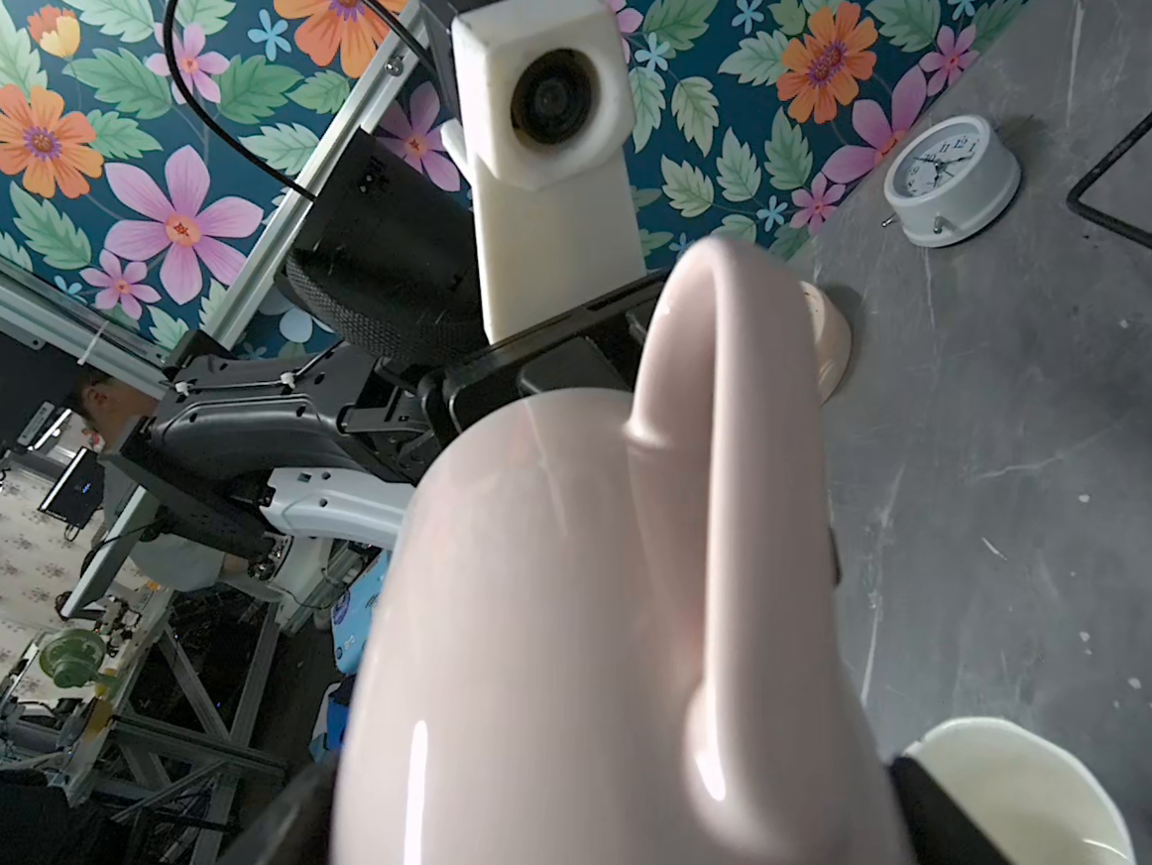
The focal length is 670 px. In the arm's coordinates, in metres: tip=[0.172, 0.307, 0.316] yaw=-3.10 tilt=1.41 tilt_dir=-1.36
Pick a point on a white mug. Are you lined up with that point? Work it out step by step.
White mug: pixel (1020, 786)
Where the gripper would land if it went straight down: (597, 790)
Offset right in the picture ≈ -0.012 m, ignoring height (the point only appears right of the landing spot because of the viewpoint)
Offset up in the picture ≈ 0.069 m
Picture right, in the arm's axes = (cos(yaw), sin(yaw)) = (cos(-3.10), sin(-3.10)) = (-0.999, -0.042)
Picture up, in the arm's axes = (-sin(yaw), cos(yaw)) = (0.042, -0.999)
Move = offset right × picture right + offset up × picture up = -0.012 × (-0.999, -0.042) + 0.069 × (0.042, -0.999) = (0.015, -0.068) m
New position = tip + move = (0.172, 0.307) + (0.015, -0.068) = (0.187, 0.239) m
Distance to move = √(0.015² + (-0.068)²) = 0.070 m
Lined up (within 0.02 m)? 0.070 ≥ 0.02, so no
